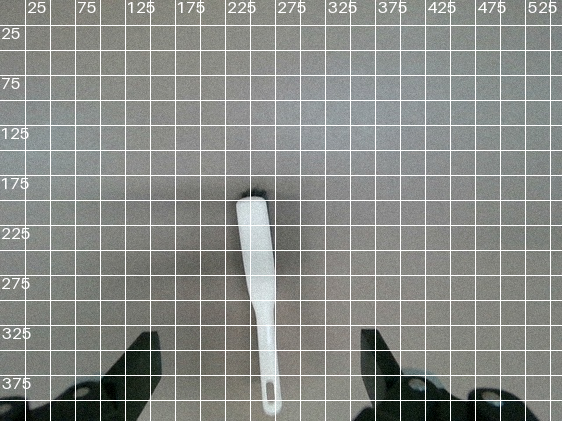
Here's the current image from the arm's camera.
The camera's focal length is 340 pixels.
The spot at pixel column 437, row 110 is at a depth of 44.1 centimetres.
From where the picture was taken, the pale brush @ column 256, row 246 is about 44.4 centimetres away.
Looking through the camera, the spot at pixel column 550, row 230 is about 46.9 centimetres away.
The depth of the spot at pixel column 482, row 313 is 49.5 centimetres.
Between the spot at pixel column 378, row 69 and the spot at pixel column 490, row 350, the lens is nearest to the spot at pixel column 378, row 69.
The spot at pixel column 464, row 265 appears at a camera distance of 48.1 centimetres.
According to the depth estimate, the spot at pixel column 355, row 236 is 47.7 centimetres from the camera.
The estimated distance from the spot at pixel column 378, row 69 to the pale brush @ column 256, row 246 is 27.5 centimetres.
